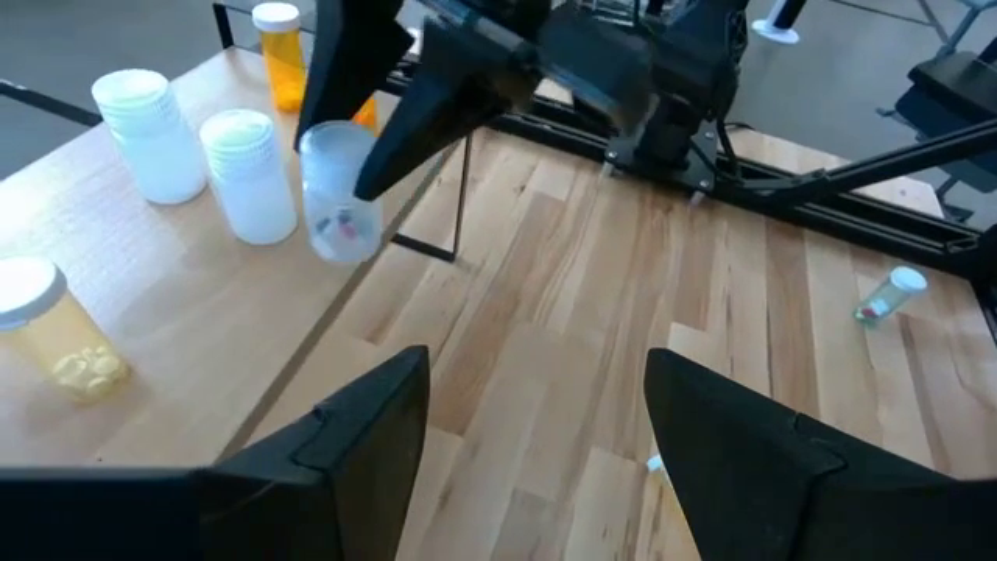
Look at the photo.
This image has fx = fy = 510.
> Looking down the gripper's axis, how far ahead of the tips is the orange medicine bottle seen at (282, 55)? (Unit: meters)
0.248 meters
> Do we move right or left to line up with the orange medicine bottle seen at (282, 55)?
left
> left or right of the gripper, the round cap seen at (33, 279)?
left
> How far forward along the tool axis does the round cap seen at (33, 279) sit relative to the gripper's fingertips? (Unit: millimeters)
55 millimeters
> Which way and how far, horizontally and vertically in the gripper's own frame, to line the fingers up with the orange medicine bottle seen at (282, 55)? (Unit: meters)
left: 0.149 meters, up: 0.083 meters
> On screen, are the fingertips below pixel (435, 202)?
yes
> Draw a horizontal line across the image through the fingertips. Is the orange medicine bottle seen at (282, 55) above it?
yes
